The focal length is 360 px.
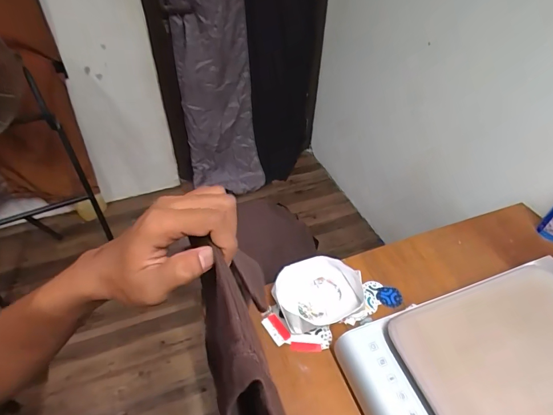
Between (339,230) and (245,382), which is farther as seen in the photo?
(339,230)

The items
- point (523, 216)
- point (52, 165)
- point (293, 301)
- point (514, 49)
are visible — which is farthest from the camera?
point (52, 165)

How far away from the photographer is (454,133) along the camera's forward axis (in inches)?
68.06

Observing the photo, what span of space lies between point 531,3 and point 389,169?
2.925 ft

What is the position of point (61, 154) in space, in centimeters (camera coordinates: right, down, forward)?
(-97.3, -24.0, 160.1)

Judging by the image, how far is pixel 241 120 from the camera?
2.10m

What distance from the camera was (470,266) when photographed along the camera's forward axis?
930 millimetres

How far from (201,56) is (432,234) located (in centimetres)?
146.6

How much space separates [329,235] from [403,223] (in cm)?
41.1

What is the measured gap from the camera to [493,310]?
68.0 cm

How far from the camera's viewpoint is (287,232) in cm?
115.4

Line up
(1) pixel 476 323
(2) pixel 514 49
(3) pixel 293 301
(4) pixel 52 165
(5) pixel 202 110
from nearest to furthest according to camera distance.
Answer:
1. (1) pixel 476 323
2. (3) pixel 293 301
3. (2) pixel 514 49
4. (4) pixel 52 165
5. (5) pixel 202 110

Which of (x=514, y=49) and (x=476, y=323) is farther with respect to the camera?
(x=514, y=49)

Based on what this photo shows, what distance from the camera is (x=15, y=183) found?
5.511ft

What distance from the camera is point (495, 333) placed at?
2.162 feet

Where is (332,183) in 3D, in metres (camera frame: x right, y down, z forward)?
(0.361, -0.154, 2.323)

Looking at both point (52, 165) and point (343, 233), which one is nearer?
point (52, 165)

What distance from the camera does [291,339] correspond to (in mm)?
766

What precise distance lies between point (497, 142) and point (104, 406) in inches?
80.14

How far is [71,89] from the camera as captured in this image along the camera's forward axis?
1.76 metres

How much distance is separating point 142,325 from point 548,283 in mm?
1480

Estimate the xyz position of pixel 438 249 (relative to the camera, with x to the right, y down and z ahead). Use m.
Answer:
(0.418, 0.109, 0.946)

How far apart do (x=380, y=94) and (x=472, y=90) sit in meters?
0.39
